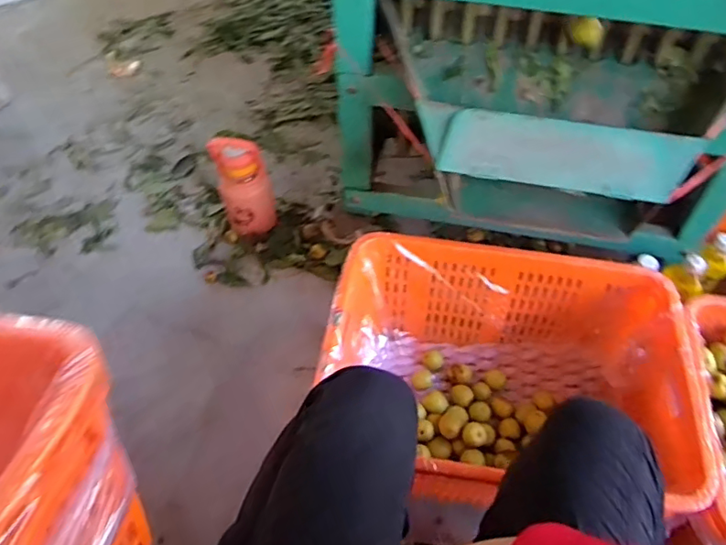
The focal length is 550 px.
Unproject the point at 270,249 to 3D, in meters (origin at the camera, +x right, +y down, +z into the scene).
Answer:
(-0.199, -0.050, 1.207)

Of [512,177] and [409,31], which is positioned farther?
[409,31]

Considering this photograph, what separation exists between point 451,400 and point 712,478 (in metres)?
0.431

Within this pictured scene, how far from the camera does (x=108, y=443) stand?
43.3 cm

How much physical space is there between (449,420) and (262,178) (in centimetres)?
62.4

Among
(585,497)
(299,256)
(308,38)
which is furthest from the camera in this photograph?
(308,38)

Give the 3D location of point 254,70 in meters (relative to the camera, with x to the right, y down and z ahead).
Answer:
(-0.338, -0.628, 1.713)

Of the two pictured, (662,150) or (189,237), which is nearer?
(662,150)

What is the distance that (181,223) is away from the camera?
1.278 m

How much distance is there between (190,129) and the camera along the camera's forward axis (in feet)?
4.975

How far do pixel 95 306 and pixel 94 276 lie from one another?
6.8cm

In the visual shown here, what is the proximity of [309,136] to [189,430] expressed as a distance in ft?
2.545

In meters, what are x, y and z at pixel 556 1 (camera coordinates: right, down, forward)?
(0.266, -0.373, 0.727)

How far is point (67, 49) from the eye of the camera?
1.914m

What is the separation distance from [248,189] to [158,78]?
666 millimetres

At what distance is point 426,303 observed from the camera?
1021 millimetres

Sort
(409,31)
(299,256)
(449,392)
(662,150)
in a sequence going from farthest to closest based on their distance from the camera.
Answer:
(299,256), (449,392), (409,31), (662,150)

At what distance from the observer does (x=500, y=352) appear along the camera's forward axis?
1.035m

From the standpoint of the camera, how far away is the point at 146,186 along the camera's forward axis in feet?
4.452

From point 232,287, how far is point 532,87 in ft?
2.369

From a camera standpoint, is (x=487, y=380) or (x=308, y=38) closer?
(x=487, y=380)

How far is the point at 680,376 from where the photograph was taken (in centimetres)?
76.8

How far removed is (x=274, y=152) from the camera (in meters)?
1.425
